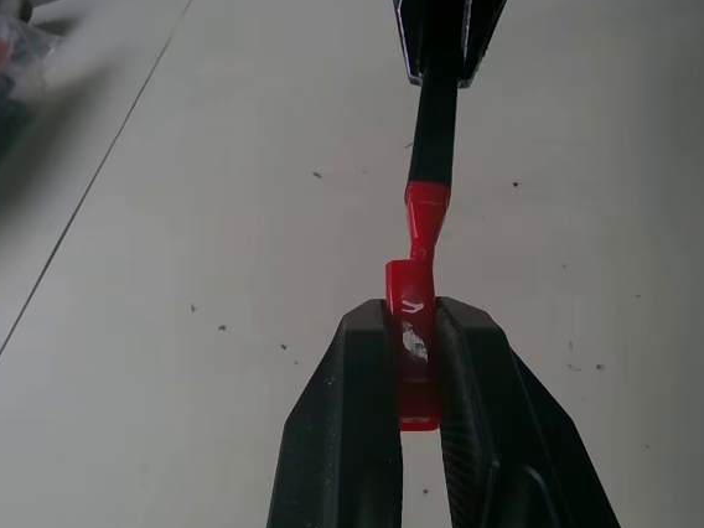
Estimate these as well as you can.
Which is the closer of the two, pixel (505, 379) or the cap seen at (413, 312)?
pixel (505, 379)
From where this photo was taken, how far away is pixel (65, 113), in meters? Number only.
0.34
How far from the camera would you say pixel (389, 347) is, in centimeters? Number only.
7
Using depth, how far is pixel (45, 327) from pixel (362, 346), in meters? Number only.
0.20
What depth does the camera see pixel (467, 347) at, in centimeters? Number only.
7
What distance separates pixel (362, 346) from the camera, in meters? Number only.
0.07
